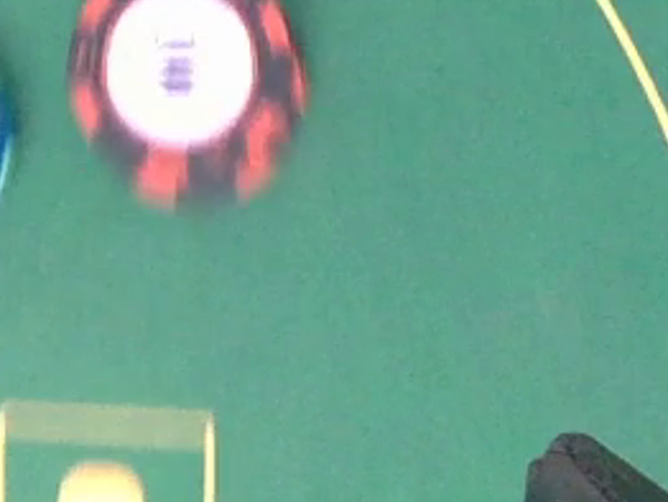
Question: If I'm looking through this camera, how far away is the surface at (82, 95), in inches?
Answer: The surface at (82, 95) sits about 6.8 in away.

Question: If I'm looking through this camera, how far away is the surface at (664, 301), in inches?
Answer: The surface at (664, 301) sits about 7.6 in away.

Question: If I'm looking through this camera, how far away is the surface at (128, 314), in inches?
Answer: The surface at (128, 314) sits about 7.5 in away.

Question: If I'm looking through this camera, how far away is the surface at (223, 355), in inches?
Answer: The surface at (223, 355) sits about 7.6 in away.

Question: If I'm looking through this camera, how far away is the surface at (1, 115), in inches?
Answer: The surface at (1, 115) sits about 7.0 in away.

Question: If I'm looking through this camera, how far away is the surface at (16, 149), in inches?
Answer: The surface at (16, 149) sits about 7.2 in away.

